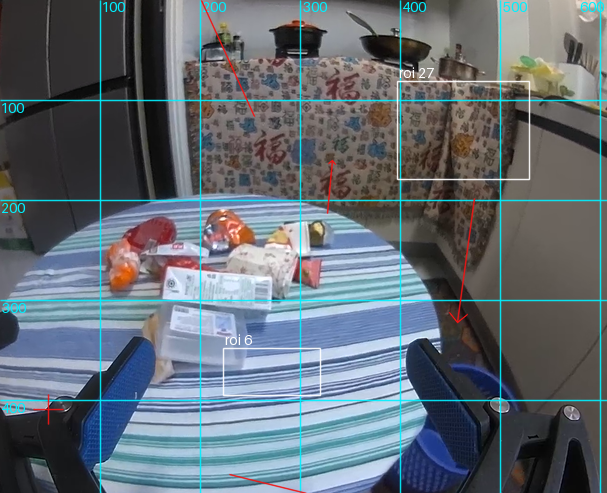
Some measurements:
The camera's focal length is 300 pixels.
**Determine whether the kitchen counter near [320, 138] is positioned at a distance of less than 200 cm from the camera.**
Yes.

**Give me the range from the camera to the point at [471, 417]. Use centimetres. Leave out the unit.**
6.3

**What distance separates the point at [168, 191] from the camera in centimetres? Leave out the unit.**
103.4

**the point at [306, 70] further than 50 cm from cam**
Yes.

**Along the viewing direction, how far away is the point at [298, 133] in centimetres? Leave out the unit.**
99.8

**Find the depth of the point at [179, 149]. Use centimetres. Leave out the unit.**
97.2

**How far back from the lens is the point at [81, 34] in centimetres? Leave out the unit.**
68.1

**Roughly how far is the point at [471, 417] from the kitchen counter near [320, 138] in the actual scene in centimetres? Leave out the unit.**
103.5

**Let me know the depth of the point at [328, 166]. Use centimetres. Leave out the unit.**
106.4

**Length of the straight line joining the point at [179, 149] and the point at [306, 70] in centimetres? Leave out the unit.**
52.7

